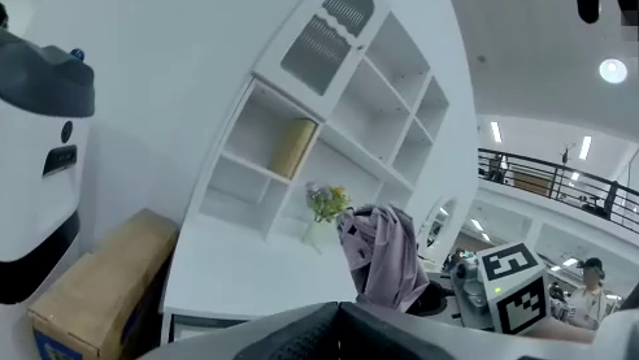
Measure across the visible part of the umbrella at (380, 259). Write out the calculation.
Real size: about 6.6 cm
Endpoints: (350, 268), (416, 249)
Size in the image = sqrt((416 - 350)^2 + (268 - 249)^2) = 69 px
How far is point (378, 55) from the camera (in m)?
0.97
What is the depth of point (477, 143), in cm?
208.7
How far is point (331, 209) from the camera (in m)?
0.96
